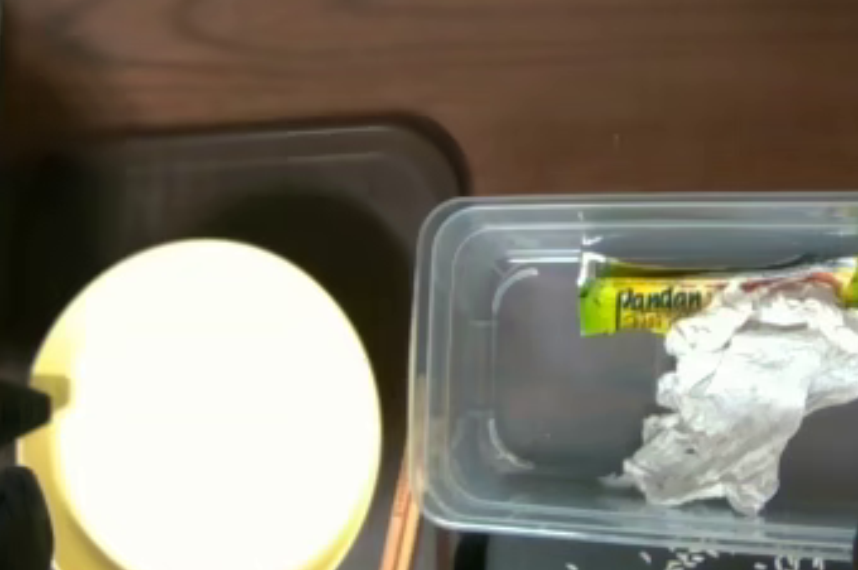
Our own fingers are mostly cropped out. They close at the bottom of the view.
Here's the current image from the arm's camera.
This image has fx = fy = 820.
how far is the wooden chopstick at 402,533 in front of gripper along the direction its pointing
Approx. 244 millimetres.
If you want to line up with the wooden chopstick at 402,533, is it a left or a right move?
Left, as far as I can tell.
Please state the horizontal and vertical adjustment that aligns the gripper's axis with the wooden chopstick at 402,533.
Move the gripper 22 millimetres to the left and 234 millimetres down.
